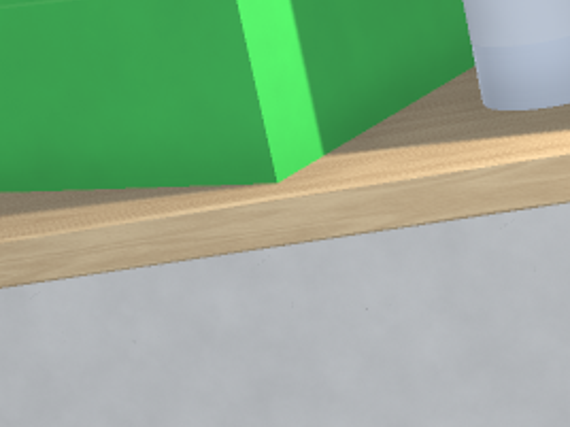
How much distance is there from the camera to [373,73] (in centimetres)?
112.6

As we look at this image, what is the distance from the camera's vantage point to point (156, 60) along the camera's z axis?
3.472ft

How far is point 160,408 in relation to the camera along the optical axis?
1.857 metres

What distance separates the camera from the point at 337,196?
1006mm

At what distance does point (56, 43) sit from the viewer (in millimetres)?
1097

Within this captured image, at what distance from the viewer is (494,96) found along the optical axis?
43.11 inches
